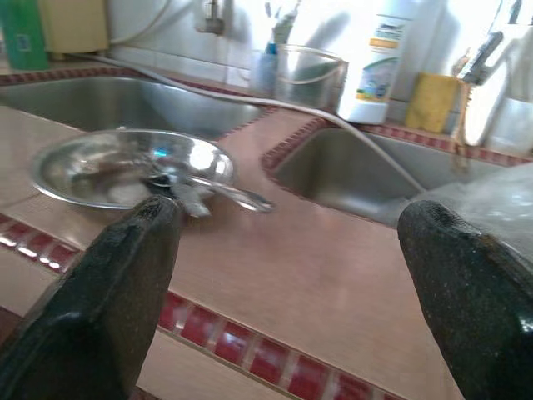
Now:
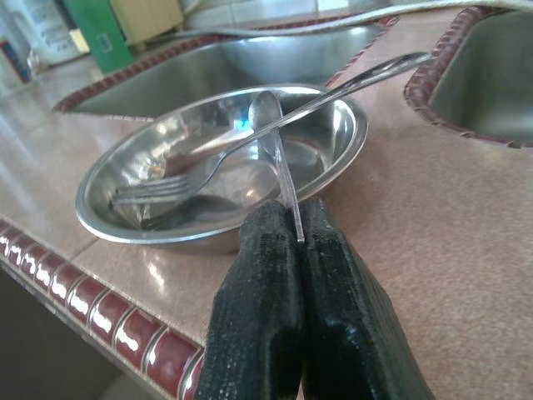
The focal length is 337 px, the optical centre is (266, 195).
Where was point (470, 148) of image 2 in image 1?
[282, 196]
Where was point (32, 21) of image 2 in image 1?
out of view
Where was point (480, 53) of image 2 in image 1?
[321, 149]
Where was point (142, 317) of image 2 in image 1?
[66, 247]
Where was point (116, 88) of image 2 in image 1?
[23, 86]
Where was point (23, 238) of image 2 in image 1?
out of view
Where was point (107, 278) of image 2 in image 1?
[36, 224]
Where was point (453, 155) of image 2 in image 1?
[273, 197]
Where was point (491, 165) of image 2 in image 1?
[289, 205]
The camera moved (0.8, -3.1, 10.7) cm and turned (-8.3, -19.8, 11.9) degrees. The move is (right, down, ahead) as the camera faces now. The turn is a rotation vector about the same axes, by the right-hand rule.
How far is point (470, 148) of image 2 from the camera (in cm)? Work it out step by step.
Same point in image 1: (282, 196)
Lens distortion: small
Without the rotation = (282, 196) rotated by (8.3, 19.8, -11.9) degrees = (400, 128)
Parallax in x = 400 - 470 = -70 px
Pixels from centre = 400 - 266 = 134 px
Depth = (focal length * move right - pixels from centre * move ahead) / parallax = (337 * 0.8 - 134 * 10.7) / (-70) = (269.6 - 1433.8) / (-70) = -1164.2 / (-70) = 16.6 cm
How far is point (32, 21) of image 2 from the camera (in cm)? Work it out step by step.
Same point in image 1: out of view, so can't triangulate
Estimated depth ~ 76.0 cm
